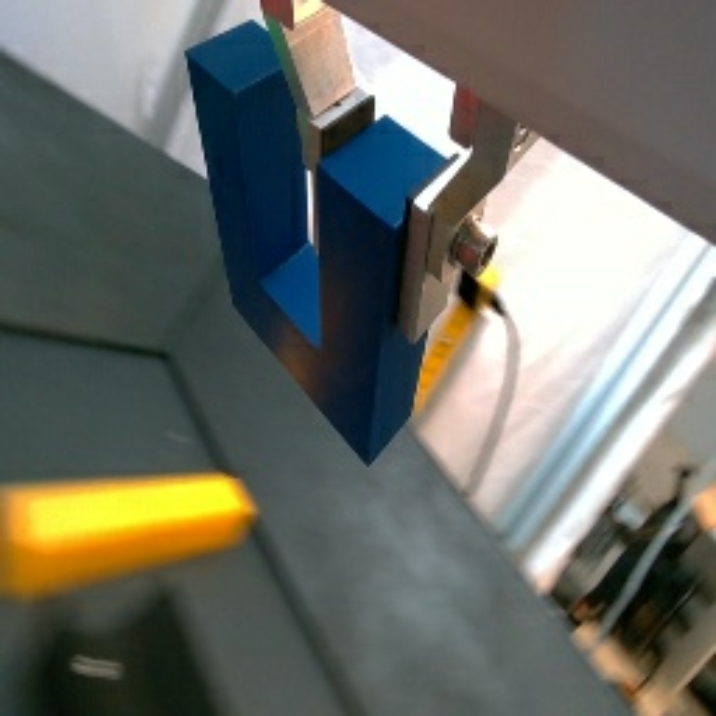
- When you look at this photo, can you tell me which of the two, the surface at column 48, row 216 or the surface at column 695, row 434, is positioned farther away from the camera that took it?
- the surface at column 695, row 434
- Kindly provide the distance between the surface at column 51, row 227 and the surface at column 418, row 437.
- approx. 447 mm
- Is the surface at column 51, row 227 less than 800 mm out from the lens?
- yes
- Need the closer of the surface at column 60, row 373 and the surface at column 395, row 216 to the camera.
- the surface at column 395, row 216
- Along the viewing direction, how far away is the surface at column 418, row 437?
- approx. 540 mm
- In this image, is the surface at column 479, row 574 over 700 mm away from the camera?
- no
